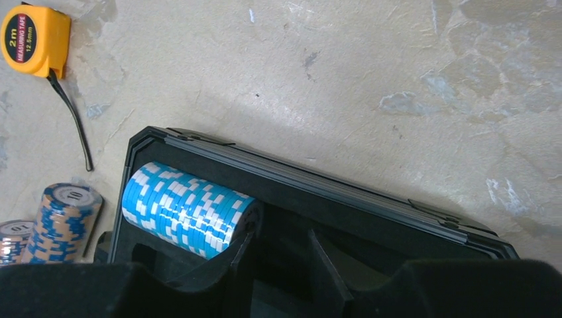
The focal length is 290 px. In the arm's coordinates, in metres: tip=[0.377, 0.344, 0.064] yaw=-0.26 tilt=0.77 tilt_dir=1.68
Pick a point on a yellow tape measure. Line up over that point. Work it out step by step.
Yellow tape measure: at (36, 26)
Where the gripper would land: (291, 226)
Offset right in the image ≈ -0.219 m
Offset up in the image ≈ 0.146 m
Image right, in the arm's axes = (cos(yaw), sin(yaw)) = (cos(-0.26), sin(-0.26)) = (0.966, -0.257)
Image up, in the arm's axes = (-sin(yaw), cos(yaw)) = (0.257, 0.966)
Move = offset right × image right + offset up × image up = -0.219 × (0.966, -0.257) + 0.146 × (0.257, 0.966) = (-0.174, 0.197) m
Target = tip + move = (0.377, 0.344) + (-0.174, 0.197) = (0.203, 0.541) m
Length of the move = √((-0.174)² + 0.197²) = 0.263 m
Already lined up (within 0.02 m)? 0.263 ≥ 0.02, so no
